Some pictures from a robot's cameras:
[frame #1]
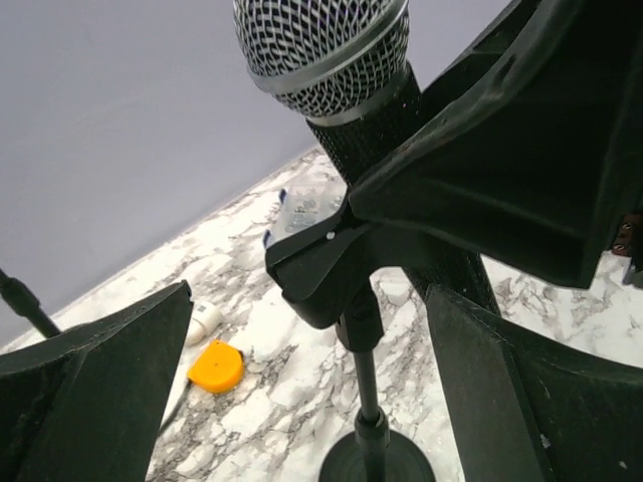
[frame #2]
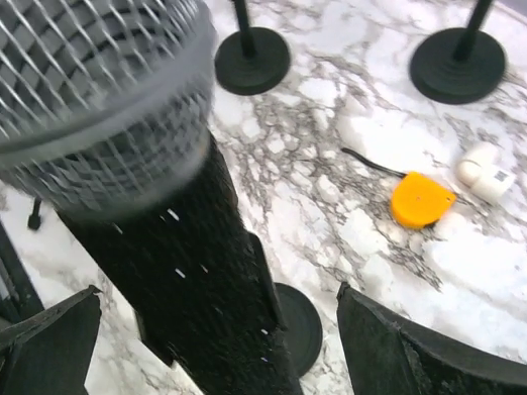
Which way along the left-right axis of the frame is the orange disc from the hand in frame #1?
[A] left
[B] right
A
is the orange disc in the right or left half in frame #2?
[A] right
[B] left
A
